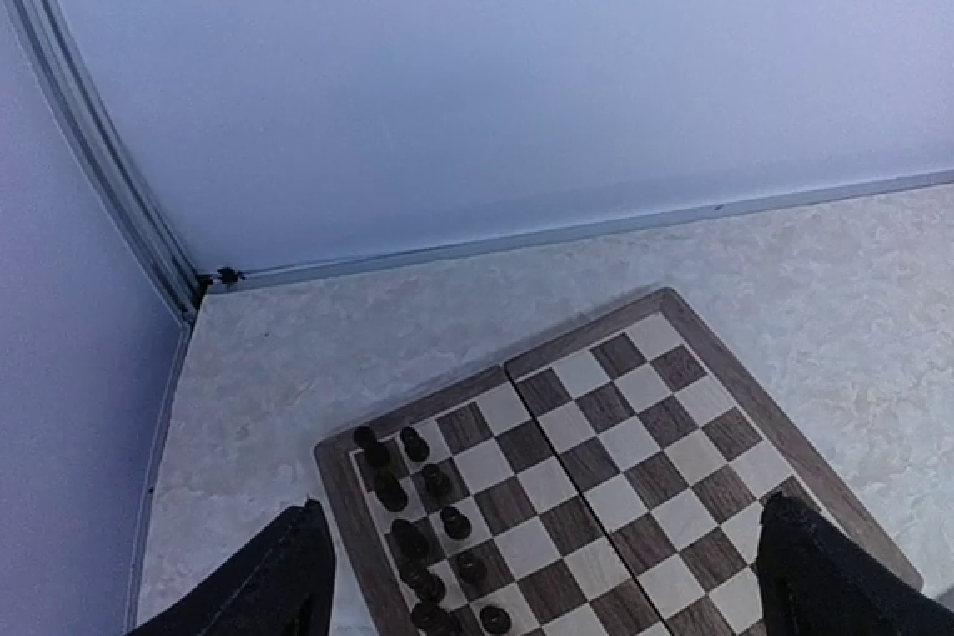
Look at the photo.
L/R of the board at (617, 461) w.r.t. gripper = right
the board at (617, 461) approach depth from fingertips = 19.1 centimeters
